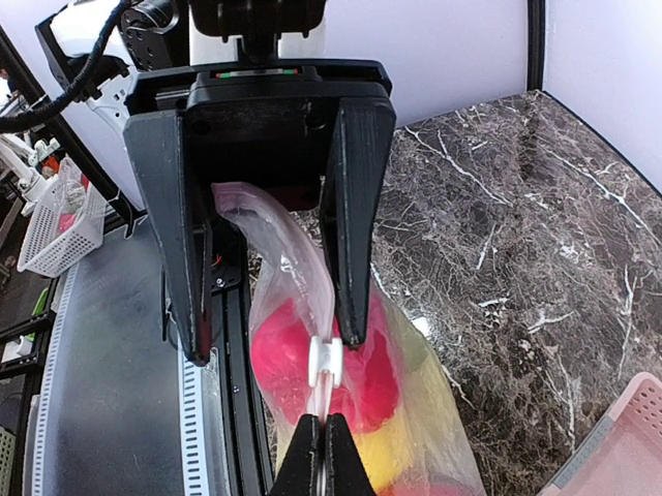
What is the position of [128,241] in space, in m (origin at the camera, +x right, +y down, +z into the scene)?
(-0.426, -0.017, 0.707)

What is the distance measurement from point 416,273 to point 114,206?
657 mm

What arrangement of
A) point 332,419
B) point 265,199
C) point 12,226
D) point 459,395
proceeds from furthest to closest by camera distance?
point 12,226
point 459,395
point 265,199
point 332,419

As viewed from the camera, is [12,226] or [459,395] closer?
[459,395]

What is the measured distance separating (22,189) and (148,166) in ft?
4.375

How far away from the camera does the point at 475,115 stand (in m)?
0.645

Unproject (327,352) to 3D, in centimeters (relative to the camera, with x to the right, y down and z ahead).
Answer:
(0.2, 3.3, 10.8)

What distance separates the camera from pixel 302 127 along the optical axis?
0.123 meters

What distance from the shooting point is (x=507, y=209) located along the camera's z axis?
48.8 cm

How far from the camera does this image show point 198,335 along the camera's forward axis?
9.6cm

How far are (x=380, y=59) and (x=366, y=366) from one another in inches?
24.51

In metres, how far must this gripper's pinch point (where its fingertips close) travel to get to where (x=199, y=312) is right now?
0.049

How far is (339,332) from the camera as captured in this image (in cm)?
11.3

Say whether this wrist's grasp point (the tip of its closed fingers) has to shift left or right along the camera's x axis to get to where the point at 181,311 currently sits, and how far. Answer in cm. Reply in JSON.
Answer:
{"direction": "left", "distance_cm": 4.0}

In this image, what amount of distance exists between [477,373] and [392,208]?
0.289 metres

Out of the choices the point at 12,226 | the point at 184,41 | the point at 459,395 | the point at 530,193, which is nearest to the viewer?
the point at 184,41

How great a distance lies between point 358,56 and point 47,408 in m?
0.900

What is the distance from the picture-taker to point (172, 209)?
0.098 metres

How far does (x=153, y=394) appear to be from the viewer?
0.459 m

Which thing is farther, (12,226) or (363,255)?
(12,226)

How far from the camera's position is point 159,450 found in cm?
40.2

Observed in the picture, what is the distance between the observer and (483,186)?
527 mm

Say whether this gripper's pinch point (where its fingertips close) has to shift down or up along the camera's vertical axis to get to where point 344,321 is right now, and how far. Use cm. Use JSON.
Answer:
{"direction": "up", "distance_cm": 3.0}

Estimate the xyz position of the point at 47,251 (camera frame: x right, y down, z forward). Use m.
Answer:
(-0.623, 0.006, 0.641)

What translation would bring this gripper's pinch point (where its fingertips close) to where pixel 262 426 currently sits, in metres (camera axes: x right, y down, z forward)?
(-0.073, 0.166, 0.302)

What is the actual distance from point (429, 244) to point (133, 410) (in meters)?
0.509

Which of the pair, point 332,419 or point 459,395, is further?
point 459,395
